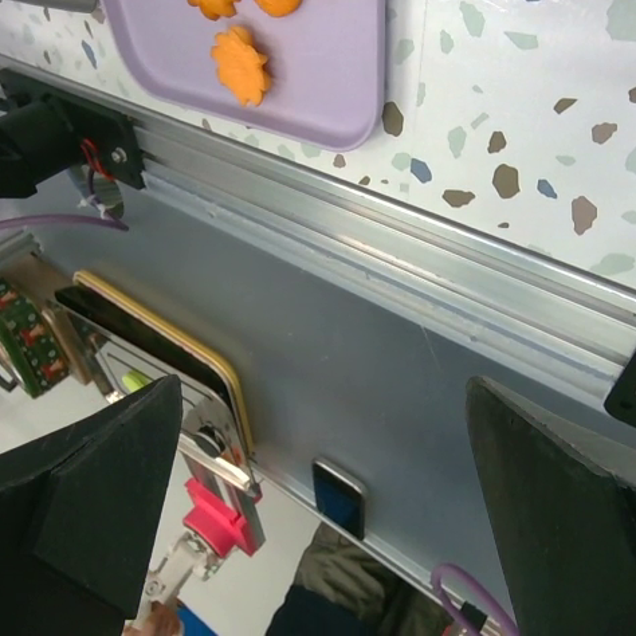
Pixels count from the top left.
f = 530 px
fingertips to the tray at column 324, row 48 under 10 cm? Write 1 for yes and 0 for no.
0
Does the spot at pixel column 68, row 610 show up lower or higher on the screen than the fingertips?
lower
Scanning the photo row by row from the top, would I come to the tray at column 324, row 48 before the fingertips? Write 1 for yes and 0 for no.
1
